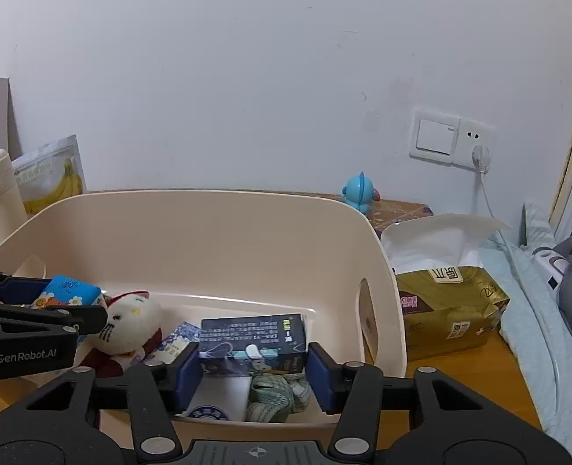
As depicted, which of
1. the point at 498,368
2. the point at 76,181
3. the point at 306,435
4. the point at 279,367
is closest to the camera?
the point at 306,435

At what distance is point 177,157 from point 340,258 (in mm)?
396

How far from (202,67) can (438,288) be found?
462 mm

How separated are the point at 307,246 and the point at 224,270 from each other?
0.272 ft

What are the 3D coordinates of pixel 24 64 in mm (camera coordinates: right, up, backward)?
(-501, 361, -435)

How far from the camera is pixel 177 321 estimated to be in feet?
0.96

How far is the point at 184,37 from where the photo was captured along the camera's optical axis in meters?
0.45

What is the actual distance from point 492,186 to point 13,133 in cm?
99.1

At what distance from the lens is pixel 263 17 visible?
43.4 centimetres

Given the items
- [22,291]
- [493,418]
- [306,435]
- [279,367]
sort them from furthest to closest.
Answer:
[22,291] > [279,367] > [306,435] > [493,418]

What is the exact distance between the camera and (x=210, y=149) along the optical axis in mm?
546

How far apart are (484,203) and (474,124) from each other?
16.4 cm

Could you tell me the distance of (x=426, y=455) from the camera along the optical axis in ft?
0.16

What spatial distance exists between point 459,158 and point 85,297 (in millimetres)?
590

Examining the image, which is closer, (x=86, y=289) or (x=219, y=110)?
(x=86, y=289)

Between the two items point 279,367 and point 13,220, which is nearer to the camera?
point 279,367

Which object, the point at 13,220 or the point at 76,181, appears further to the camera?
the point at 76,181

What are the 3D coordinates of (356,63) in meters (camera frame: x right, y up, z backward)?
(0.115, 0.271, -0.467)

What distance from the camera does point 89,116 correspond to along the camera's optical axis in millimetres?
505

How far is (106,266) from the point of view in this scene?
31.1cm

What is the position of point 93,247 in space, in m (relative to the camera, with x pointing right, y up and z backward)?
(-0.198, -0.011, -0.299)

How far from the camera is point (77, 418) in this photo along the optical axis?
2.07 inches

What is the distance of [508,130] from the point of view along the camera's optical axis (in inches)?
19.44
